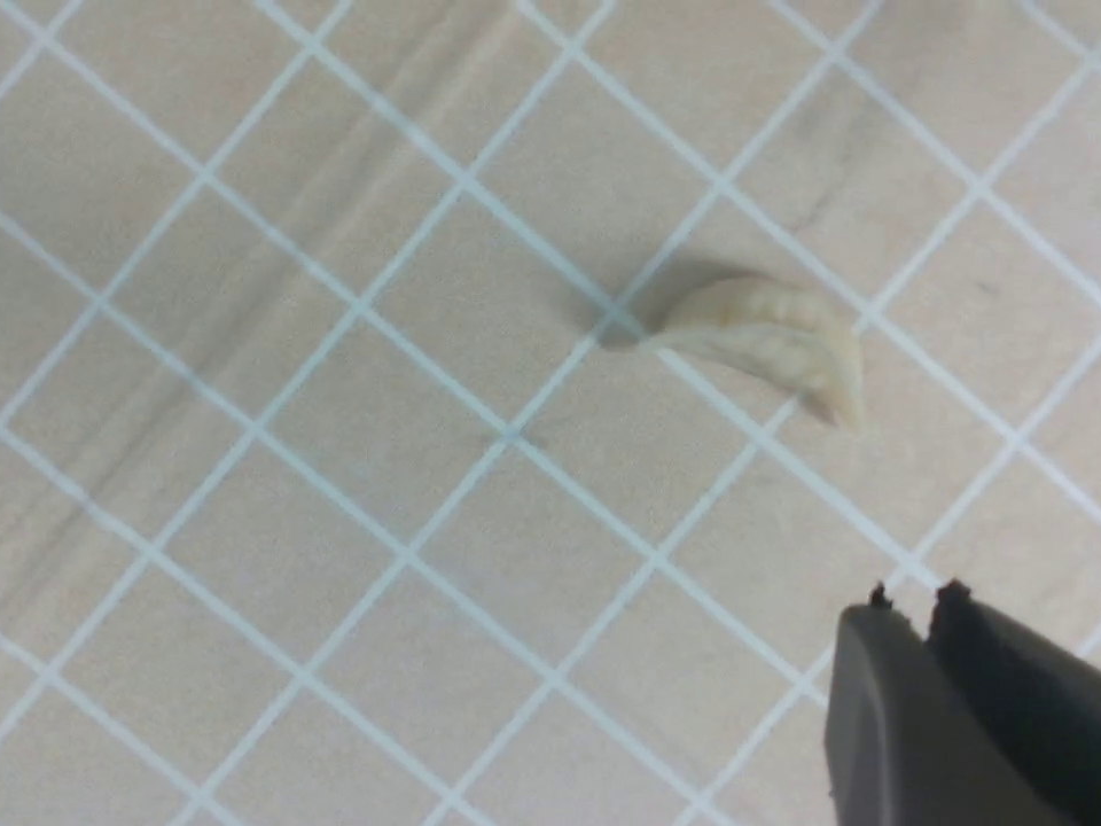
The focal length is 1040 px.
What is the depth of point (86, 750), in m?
0.264
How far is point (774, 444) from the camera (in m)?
0.260
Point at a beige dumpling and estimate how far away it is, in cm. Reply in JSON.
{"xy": [754, 322], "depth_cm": 25.3}
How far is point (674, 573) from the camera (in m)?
0.262
